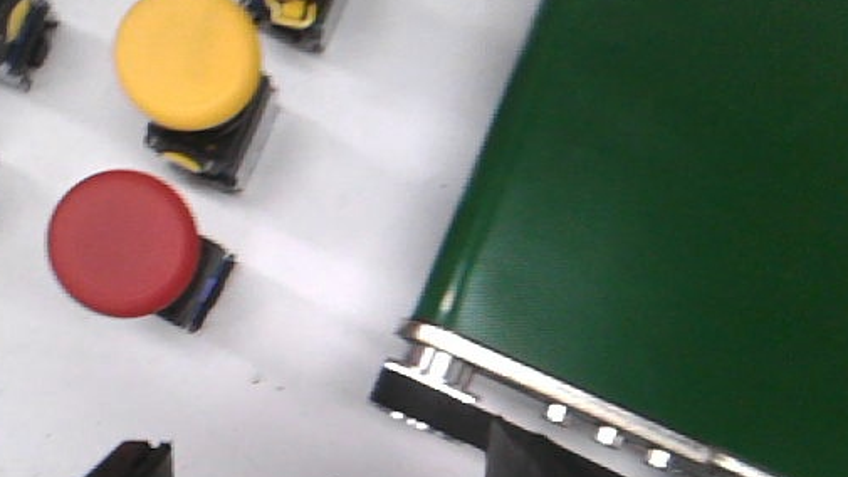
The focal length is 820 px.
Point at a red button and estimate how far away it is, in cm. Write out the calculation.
Location: (125, 244)
Edge pixels: (47, 243), (200, 243)
Size in the image = 200 - 47 = 153 px
Real size ~ 3.8 cm
Depth = focal length * real size / size in the image = 820 * 3.8 / 153 = 20.4 cm
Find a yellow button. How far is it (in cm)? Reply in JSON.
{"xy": [187, 57], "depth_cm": 21.3}
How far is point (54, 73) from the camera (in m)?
0.289
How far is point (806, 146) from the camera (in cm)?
21.6
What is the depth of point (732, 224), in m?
0.214
